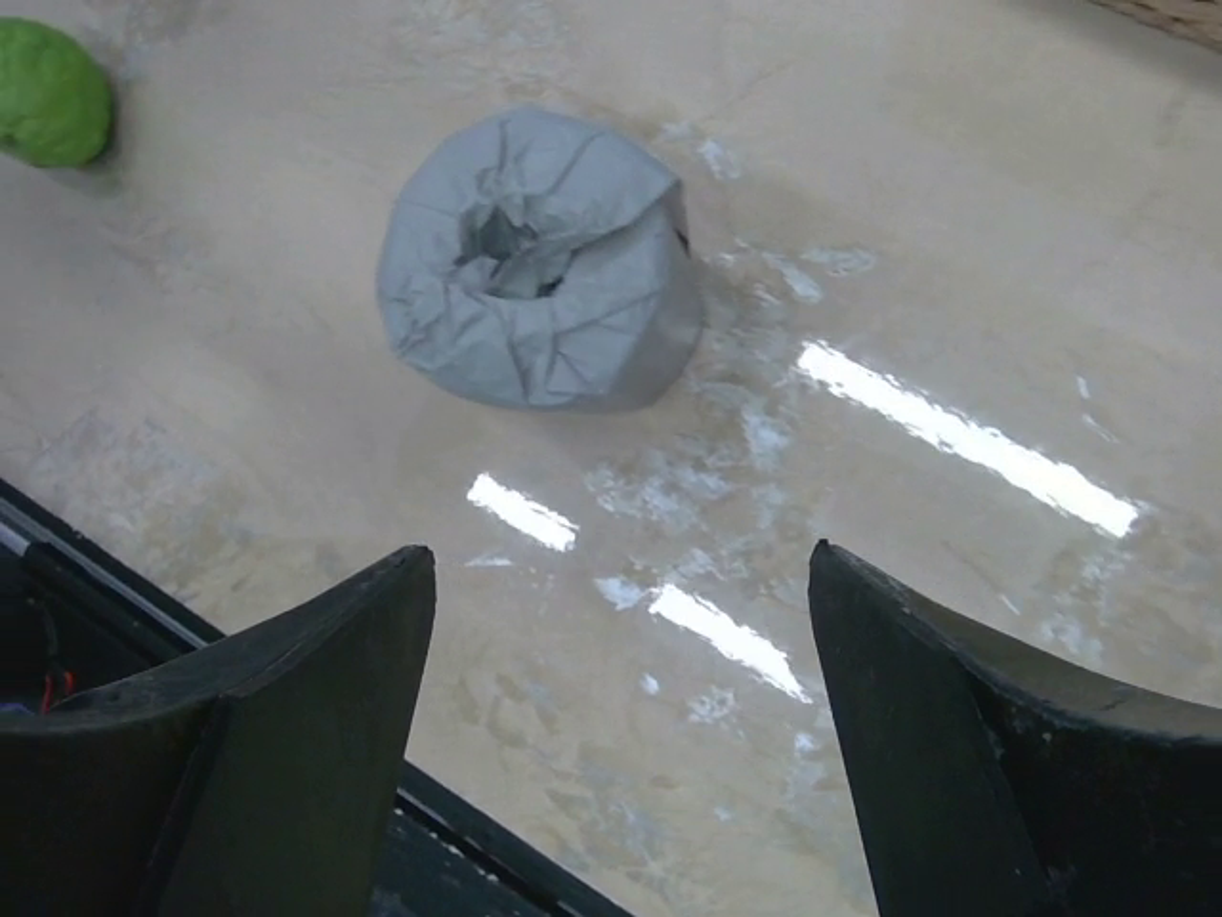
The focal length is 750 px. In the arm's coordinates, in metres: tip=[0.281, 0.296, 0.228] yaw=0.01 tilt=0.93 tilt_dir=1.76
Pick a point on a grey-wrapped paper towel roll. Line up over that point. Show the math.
Grey-wrapped paper towel roll: at (537, 281)
Where the gripper would land: (725, 522)
Offset right in the image ≈ -0.053 m
Offset up in the image ≈ 0.087 m
Image right, in the arm's axes = (cos(yaw), sin(yaw)) = (cos(0.01), sin(0.01)) = (1.000, 0.010)
Image up, in the arm's axes = (-sin(yaw), cos(yaw)) = (-0.010, 1.000)
Move = offset right × image right + offset up × image up = -0.053 × (1.000, 0.010) + 0.087 × (-0.010, 1.000) = (-0.054, 0.086) m
Target = tip + move = (0.281, 0.296) + (-0.054, 0.086) = (0.227, 0.382) m
Distance to move = √((-0.054)² + 0.086²) = 0.102 m
Lined up to begin with (within 0.02 m)? 0.102 ≥ 0.02, so no
